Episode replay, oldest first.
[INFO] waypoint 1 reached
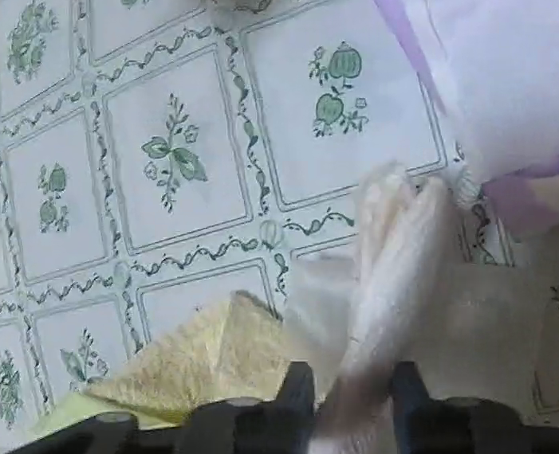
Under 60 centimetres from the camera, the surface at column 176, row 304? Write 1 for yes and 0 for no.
1
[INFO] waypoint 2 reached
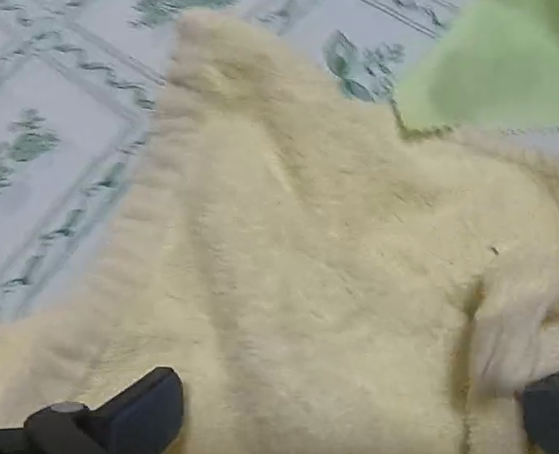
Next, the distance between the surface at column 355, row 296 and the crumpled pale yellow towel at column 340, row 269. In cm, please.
0.9
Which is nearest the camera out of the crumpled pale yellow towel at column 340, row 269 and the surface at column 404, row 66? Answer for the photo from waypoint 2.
crumpled pale yellow towel at column 340, row 269
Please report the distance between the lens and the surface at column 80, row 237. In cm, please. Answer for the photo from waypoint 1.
30.1
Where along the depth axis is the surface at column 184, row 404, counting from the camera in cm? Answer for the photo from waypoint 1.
23.2
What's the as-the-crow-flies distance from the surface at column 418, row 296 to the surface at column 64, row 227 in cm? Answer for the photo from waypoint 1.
22.0
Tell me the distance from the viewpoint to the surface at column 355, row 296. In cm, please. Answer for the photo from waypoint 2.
16.1
